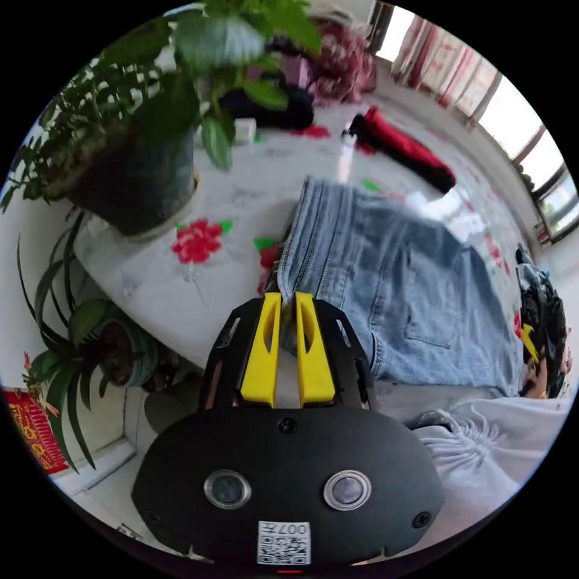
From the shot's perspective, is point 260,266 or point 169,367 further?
point 169,367

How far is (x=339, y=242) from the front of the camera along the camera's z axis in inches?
6.84

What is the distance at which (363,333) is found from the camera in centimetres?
15.6

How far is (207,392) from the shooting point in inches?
2.34

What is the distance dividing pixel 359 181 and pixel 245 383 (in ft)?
1.122

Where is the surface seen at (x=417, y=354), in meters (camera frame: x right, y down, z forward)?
(0.144, 0.068, 0.155)

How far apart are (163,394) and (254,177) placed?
79.7 cm

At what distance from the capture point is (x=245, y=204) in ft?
0.732

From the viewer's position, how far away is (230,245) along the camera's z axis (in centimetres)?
20.3

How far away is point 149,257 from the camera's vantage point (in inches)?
7.31

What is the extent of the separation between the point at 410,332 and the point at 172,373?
1.057m

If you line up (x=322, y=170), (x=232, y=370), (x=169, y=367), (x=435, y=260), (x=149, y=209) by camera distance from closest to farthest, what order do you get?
(x=232, y=370) → (x=149, y=209) → (x=435, y=260) → (x=322, y=170) → (x=169, y=367)

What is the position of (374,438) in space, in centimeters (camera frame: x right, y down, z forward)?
(2.8, 4.8, 4.0)

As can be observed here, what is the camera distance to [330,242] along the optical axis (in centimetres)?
17.3

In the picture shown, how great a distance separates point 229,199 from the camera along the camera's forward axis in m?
0.224

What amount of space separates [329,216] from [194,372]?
3.275 ft

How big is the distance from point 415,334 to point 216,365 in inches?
7.89

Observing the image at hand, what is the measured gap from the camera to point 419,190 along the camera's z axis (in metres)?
0.284

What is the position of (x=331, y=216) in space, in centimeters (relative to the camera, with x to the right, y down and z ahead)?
(4.5, -8.7, 17.5)

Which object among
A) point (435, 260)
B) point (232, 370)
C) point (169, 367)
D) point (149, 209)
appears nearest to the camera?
point (232, 370)

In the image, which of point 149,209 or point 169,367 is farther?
point 169,367

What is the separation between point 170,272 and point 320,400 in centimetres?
21.8

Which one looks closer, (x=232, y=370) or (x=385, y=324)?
(x=232, y=370)
